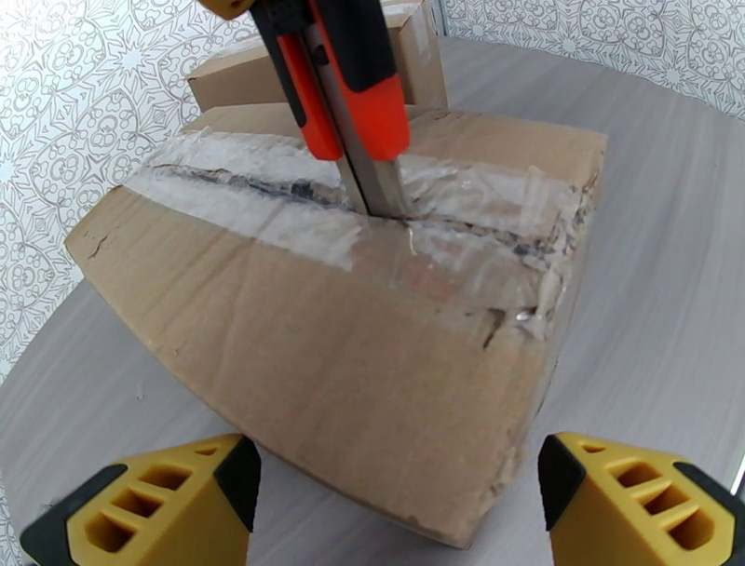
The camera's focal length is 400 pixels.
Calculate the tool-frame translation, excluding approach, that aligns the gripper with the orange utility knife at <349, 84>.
It's 12 mm to the left and 84 mm up in the gripper's frame.

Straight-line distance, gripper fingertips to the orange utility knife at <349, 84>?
About 90 mm straight-line.

